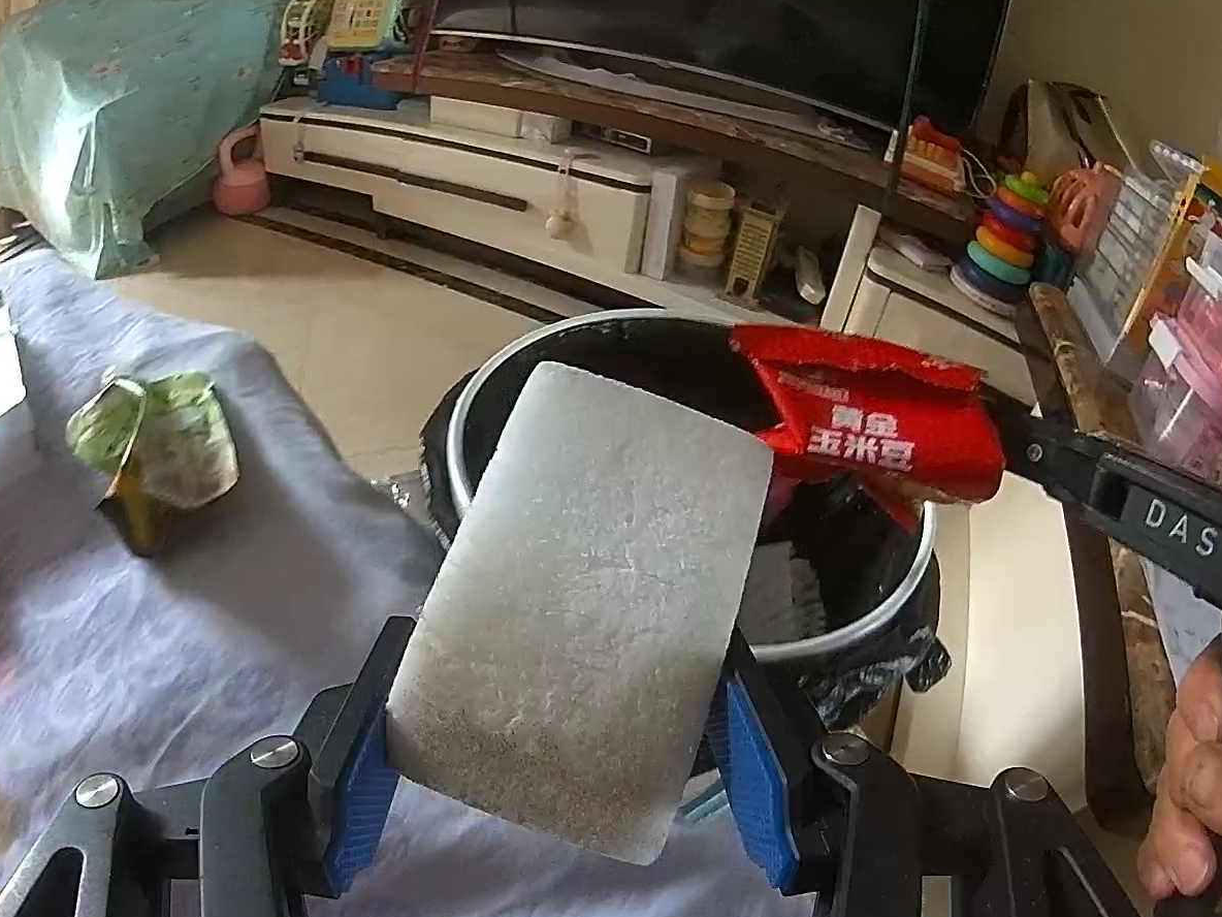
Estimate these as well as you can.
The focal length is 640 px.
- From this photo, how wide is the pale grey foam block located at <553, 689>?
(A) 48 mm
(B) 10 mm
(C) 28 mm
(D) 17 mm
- A
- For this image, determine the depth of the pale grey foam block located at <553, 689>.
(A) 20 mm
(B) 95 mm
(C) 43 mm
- B
